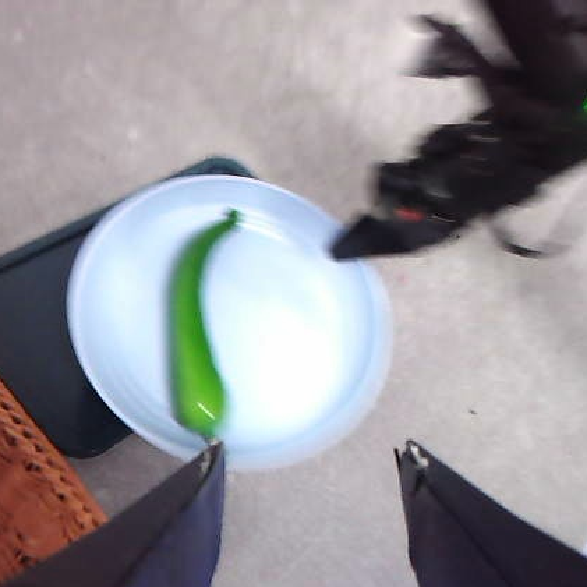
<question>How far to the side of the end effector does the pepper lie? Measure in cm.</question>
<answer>left by 7.1 cm</answer>
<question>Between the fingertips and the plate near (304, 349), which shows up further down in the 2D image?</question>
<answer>the fingertips</answer>
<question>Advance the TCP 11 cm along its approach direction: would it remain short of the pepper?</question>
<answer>yes</answer>
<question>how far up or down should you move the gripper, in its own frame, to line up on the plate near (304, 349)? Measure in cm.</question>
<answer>down by 8.0 cm</answer>
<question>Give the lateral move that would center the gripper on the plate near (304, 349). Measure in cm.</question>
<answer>left by 0.6 cm</answer>
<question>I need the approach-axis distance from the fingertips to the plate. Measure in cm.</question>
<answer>roughly 26.6 cm</answer>
